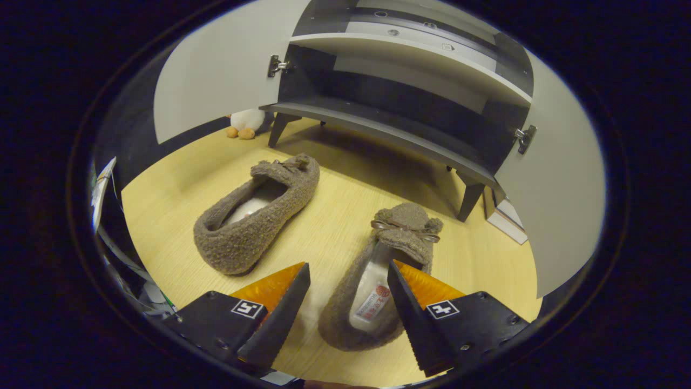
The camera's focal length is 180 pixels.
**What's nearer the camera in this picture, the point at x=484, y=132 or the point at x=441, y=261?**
Should be the point at x=441, y=261.

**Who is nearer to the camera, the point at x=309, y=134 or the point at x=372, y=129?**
The point at x=372, y=129 is nearer.

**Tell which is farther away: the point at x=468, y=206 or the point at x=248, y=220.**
Farther: the point at x=468, y=206

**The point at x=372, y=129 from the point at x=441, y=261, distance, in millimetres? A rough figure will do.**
Somewhere around 258 millimeters.

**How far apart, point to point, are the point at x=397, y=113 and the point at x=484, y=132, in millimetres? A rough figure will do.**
It's about 255 millimeters.

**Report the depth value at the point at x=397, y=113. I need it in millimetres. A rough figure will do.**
Close to 426 millimeters.

